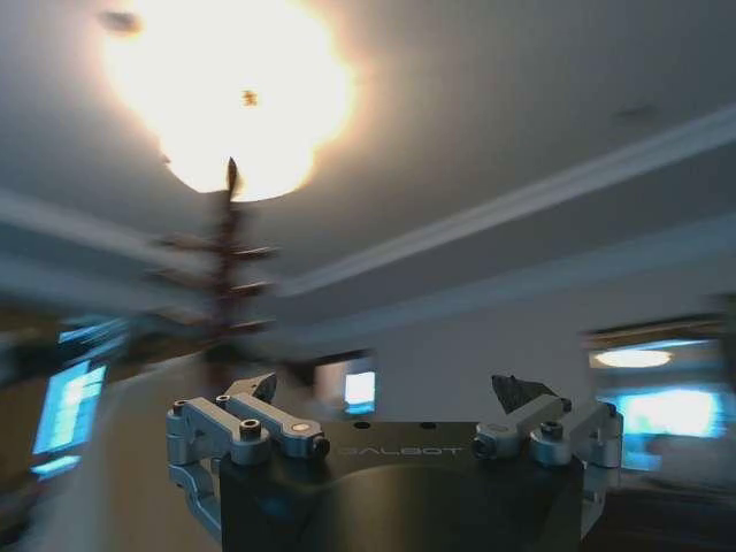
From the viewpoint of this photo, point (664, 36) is 1.7m away.
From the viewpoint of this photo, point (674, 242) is 2.8m away.
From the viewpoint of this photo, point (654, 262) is 2.9m away.
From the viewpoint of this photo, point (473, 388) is 3.6m away.
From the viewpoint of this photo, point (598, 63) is 1.8m away.
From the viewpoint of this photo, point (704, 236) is 2.7m away.
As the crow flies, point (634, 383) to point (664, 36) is 2.0m.
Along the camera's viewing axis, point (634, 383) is 2.8m out.
